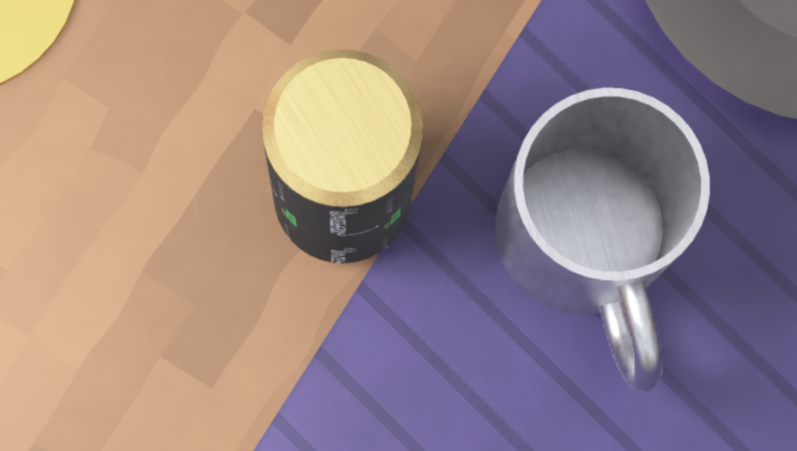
(1) Find the difference in distance from the camera, the mug at (604, 215) versus the can at (342, 153).
a. 0.132 m
b. 0.288 m
Solution: a. 0.132 m
(2) What's the distance to the spot at pixel (384, 173) from the camera position?
a. 1.256 m
b. 4.036 m
c. 0.700 m
d. 2.251 m
Solution: c. 0.700 m
(3) What is the depth value of the spot at pixel (329, 157)?
a. 3.994 m
b. 0.701 m
c. 2.236 m
d. 1.252 m
Solution: b. 0.701 m
